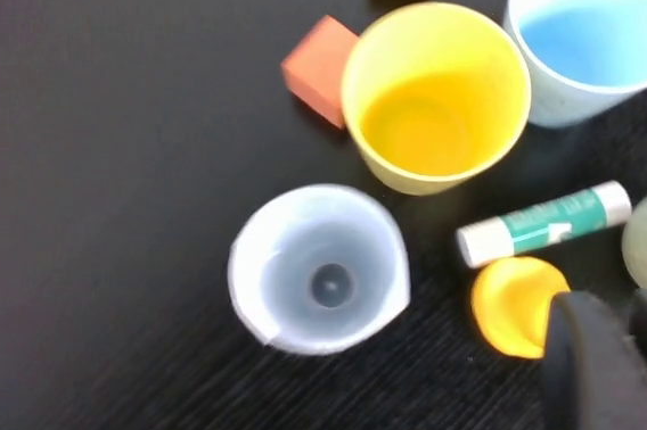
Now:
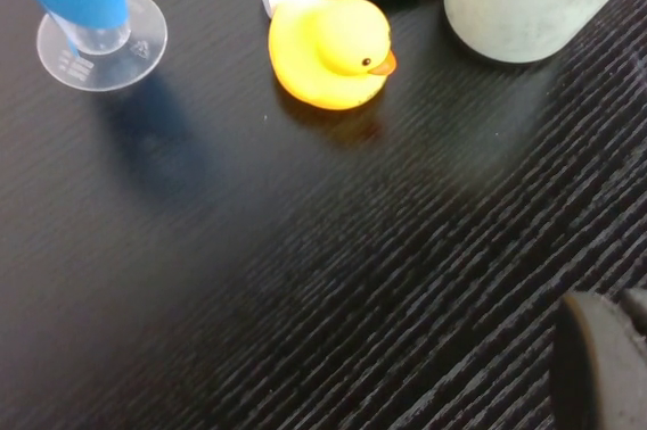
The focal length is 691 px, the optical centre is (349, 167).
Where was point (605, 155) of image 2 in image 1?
out of view
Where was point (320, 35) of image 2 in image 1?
[526, 322]
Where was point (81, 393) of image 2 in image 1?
out of view
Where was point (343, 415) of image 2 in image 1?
out of view
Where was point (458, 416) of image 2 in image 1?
out of view
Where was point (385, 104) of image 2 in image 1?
hidden
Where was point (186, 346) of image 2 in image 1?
out of view
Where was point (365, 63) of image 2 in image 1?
hidden
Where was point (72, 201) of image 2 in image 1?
out of view
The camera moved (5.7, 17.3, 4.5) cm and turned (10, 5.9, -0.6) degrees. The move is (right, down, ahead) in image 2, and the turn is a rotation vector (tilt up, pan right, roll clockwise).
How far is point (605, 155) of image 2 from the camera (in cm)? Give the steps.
Match in image 1: out of view, so can't triangulate
Depth by eye ~ 28.2 cm
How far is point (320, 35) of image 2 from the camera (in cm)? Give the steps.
Match in image 1: (526, 322)
Lens distortion: small
Without the rotation = (526, 322) rotated by (-10, -5.9, 0.6) degrees = (457, 452)
Disparity in y = 452 - 35 = 417 px
Pixels from centre = 452 - 167 = 285 px
Depth = (focal length * move down - pixels from centre * move ahead) / disparity = (691 * 17.3 - 285 * 4.5) / 417 = (11954.3 - 1282.5) / 417 = 10671.8 / 417 = 25.6 cm
